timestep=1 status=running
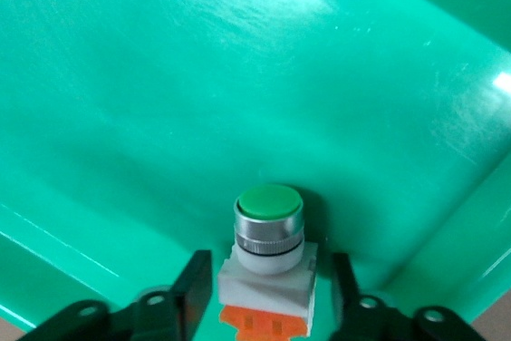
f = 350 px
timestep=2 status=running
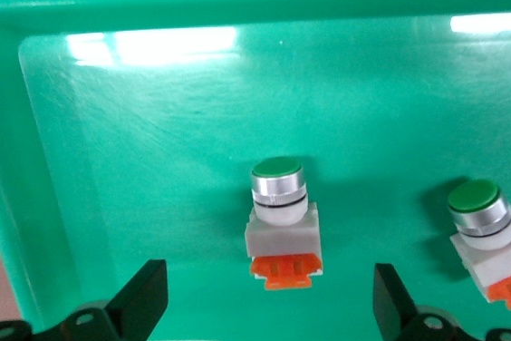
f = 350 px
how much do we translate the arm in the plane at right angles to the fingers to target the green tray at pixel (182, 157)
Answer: 0.051 metres left and 0.056 metres up, roughly.
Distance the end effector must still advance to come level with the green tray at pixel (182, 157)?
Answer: Close to 0.034 metres.
